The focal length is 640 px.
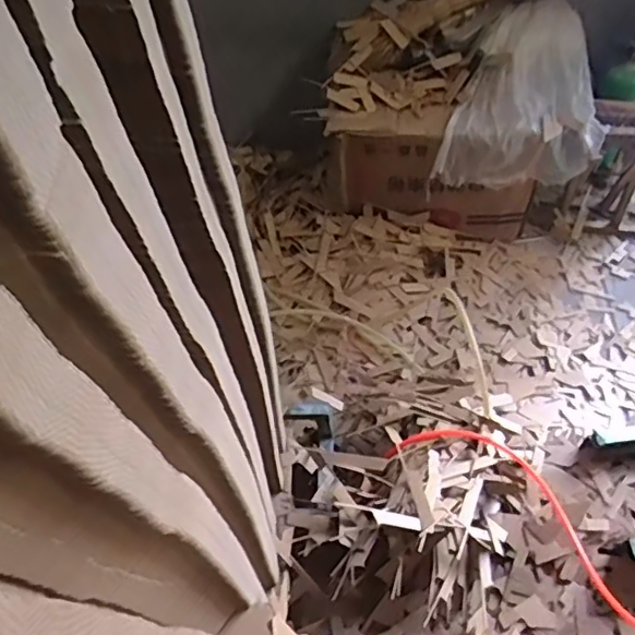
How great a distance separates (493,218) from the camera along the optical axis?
1.803m

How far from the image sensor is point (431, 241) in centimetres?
178.3

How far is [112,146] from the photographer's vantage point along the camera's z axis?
1.270ft

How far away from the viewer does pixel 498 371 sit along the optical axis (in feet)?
5.402

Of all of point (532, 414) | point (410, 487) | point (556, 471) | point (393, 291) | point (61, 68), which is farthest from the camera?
point (393, 291)

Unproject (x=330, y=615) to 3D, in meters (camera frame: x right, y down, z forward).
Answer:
(0.025, 0.596, 1.229)

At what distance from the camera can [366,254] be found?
68.92 inches

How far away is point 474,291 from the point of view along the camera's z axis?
69.63 inches

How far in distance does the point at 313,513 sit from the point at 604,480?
631mm

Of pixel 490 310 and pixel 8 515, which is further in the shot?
pixel 490 310

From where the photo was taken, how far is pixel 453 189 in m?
1.685

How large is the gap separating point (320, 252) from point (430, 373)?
44.2 cm

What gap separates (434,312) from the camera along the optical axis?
1.749 metres

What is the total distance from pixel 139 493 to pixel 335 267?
1.366 meters

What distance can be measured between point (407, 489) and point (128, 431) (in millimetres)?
861

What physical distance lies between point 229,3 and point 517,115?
2.443ft

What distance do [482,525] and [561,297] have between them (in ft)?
2.672

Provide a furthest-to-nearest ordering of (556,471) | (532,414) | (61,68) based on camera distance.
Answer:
(532,414) → (556,471) → (61,68)

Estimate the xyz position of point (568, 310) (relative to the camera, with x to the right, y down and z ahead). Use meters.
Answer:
(0.704, -0.019, 1.756)

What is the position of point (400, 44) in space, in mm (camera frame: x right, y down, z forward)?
(203, -646, 1586)

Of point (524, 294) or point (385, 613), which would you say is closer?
point (385, 613)

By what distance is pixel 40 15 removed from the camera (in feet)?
1.003

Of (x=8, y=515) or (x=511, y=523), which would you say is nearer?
(x=8, y=515)
